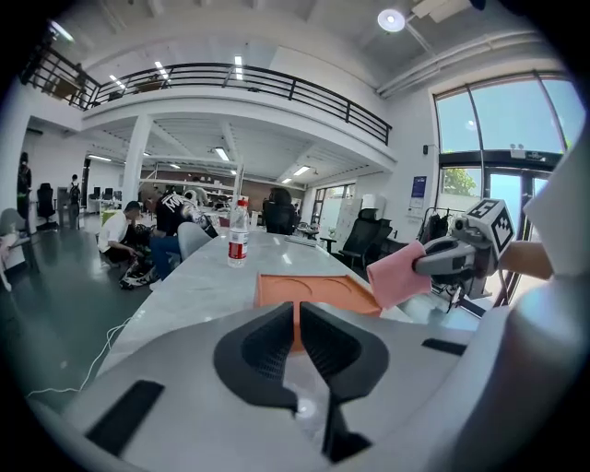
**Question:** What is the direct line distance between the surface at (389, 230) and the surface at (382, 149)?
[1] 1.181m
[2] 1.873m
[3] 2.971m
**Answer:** 2

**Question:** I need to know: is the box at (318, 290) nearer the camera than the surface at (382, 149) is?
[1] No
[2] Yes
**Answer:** 2

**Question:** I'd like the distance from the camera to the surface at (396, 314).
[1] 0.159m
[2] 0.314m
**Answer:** 2

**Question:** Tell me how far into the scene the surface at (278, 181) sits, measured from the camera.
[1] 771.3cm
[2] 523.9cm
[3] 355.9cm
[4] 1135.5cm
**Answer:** 2

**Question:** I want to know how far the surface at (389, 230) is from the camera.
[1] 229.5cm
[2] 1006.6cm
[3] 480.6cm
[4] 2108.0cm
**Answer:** 1

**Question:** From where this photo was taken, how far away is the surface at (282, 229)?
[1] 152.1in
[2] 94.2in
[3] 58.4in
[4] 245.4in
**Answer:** 3

